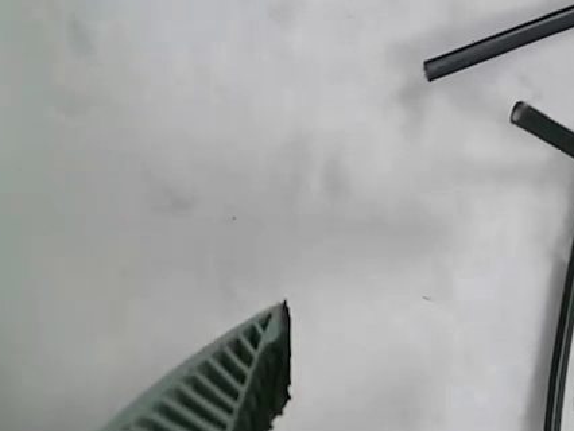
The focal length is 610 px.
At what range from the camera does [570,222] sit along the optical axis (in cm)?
14.2

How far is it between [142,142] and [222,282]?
0.132 feet

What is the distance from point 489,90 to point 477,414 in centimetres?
7.9

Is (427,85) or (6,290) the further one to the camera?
(6,290)

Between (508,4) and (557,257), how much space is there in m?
0.060

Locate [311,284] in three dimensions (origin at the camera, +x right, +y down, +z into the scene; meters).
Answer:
(0.006, 0.017, 0.152)

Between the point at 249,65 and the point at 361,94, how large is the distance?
28 mm

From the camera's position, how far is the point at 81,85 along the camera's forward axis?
153mm

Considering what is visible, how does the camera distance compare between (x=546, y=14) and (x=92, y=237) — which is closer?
(x=546, y=14)

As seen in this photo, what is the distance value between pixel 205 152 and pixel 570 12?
0.089m

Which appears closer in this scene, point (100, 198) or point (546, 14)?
point (546, 14)

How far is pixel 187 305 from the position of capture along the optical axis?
0.515 ft

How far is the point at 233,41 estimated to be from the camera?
14.7 cm

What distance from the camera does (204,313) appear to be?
6.17 inches

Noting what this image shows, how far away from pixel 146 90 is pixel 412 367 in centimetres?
9.4

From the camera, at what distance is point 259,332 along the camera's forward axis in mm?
116

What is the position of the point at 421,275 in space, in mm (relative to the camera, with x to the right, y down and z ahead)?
(33, 15, 148)

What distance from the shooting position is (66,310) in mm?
162

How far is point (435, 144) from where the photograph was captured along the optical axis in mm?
143

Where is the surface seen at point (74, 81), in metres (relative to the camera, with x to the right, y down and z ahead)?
(-0.052, -0.033, 0.153)

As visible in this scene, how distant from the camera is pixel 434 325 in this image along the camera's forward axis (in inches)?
5.88
